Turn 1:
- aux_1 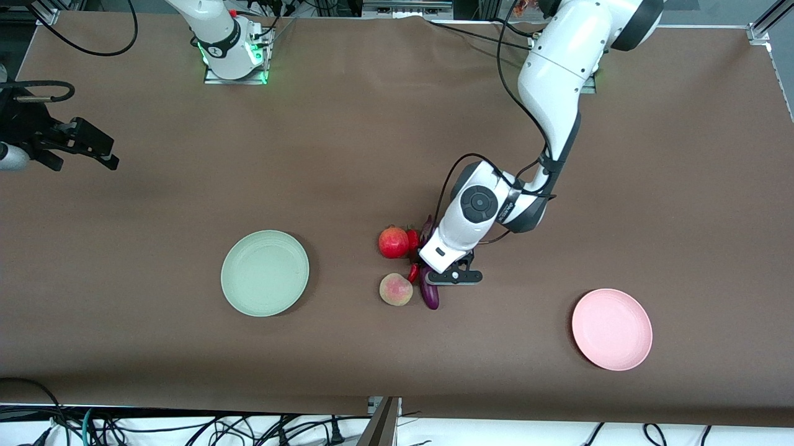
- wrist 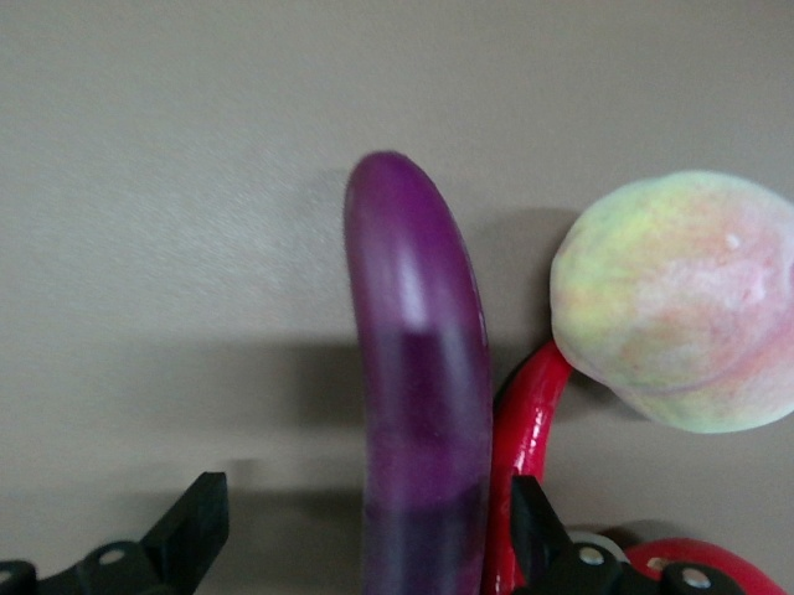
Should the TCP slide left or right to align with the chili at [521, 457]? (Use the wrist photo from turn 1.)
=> right
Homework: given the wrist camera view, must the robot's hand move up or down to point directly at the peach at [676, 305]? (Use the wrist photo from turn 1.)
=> up
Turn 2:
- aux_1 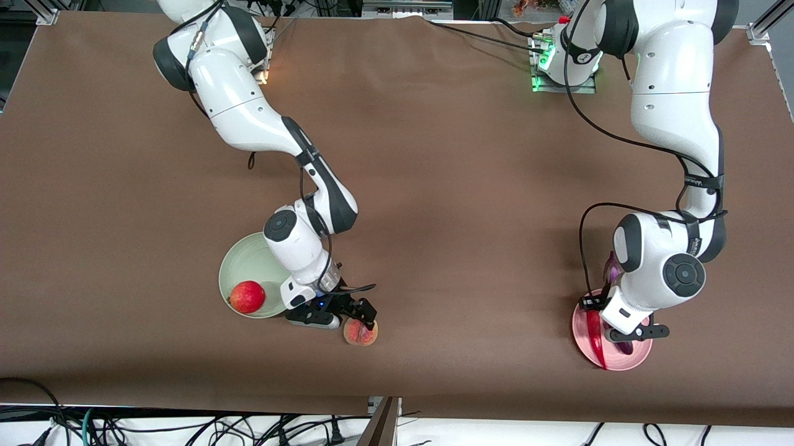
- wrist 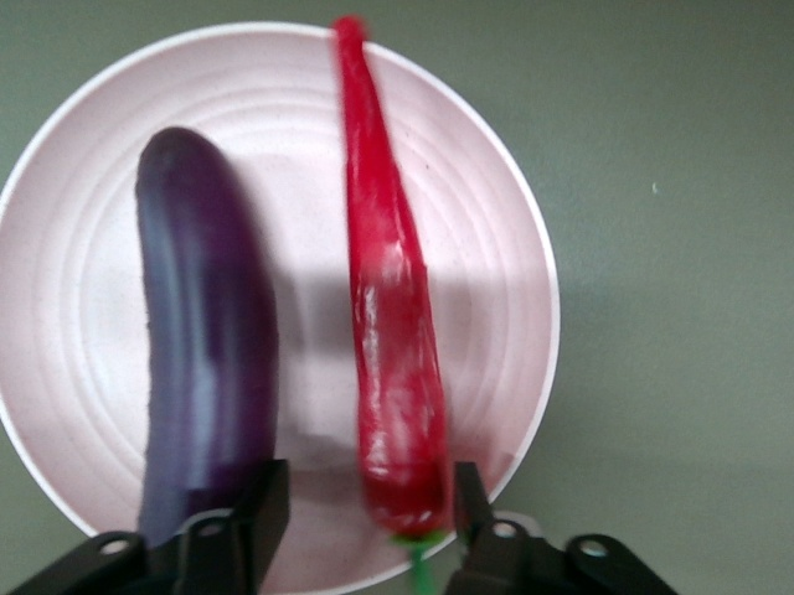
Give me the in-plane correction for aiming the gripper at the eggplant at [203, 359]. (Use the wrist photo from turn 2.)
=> left by 48 mm, up by 47 mm
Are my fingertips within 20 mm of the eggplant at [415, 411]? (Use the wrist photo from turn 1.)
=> no
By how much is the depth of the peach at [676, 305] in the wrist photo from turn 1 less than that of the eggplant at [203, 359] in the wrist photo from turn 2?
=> 22 mm
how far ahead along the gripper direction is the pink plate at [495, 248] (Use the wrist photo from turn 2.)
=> 18 mm
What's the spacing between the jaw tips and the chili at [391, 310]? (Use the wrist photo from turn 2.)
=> 61 mm
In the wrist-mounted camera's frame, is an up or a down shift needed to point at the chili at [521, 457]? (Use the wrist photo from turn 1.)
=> up
